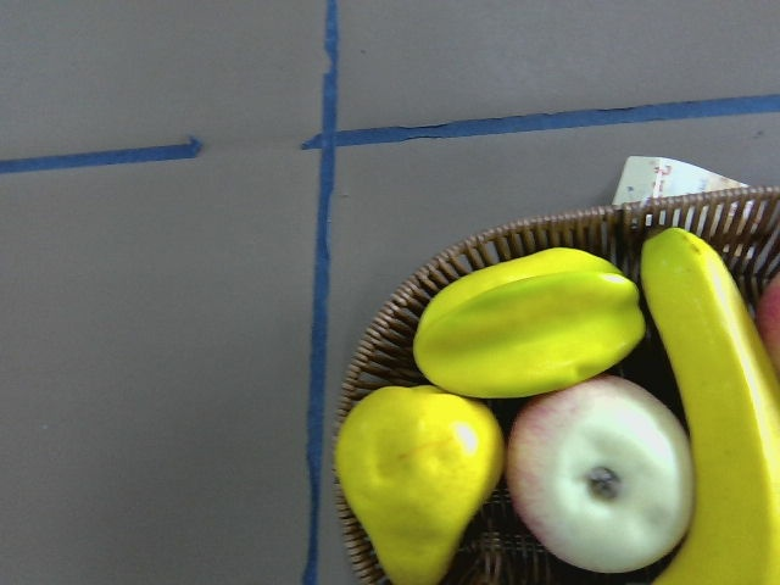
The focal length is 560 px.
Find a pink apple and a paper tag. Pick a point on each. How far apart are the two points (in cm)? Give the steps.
Pink apple: at (600, 469), depth ≈ 21.9 cm
Paper tag: at (648, 177), depth ≈ 30.7 cm
Difference in the image plane ≈ 14.4 cm
Depth difference = 30.7 - 21.9 = 8.8 cm
Straight-line distance = √(difference in the image plane² + depth difference²) = √(14.4² + 8.8²) = 16.9 cm
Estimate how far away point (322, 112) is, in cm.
35.8
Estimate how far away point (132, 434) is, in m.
0.349
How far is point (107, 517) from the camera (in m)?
0.343
